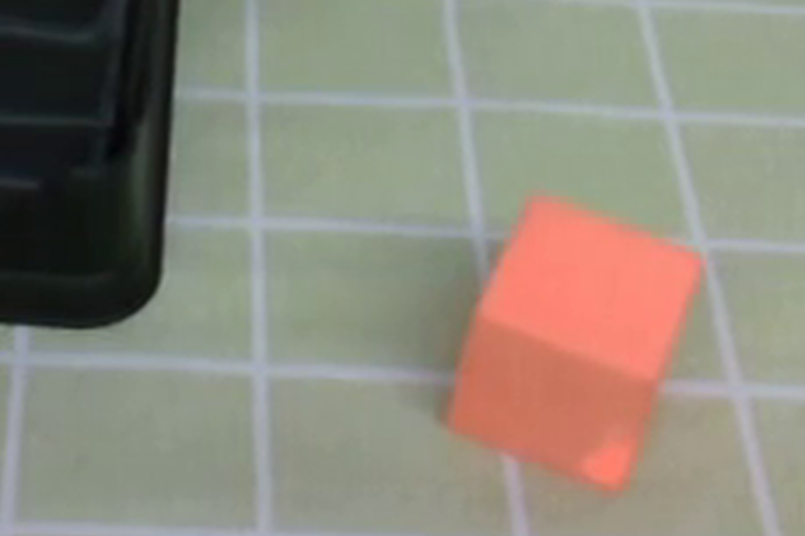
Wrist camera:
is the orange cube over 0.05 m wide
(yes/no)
no
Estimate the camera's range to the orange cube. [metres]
0.404 m.
